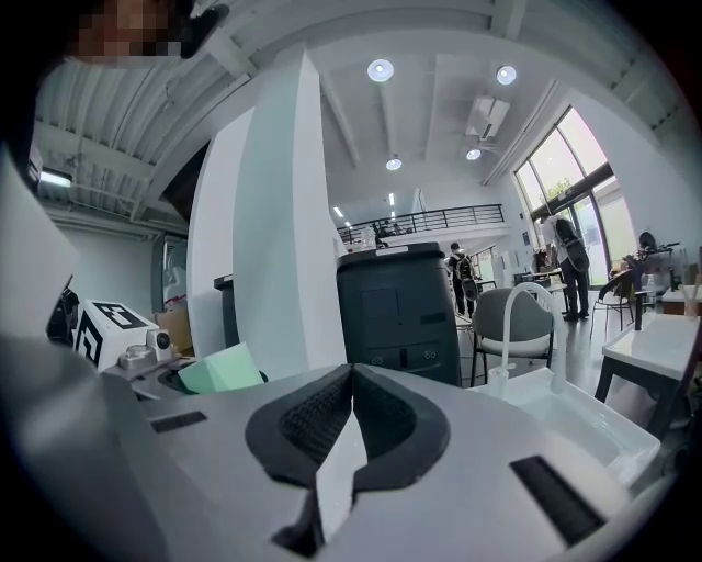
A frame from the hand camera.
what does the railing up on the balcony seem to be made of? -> metal
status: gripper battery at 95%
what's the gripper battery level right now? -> 95%
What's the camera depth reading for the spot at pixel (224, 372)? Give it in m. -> 0.089 meters.
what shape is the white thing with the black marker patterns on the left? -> a cube
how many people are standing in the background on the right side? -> two people
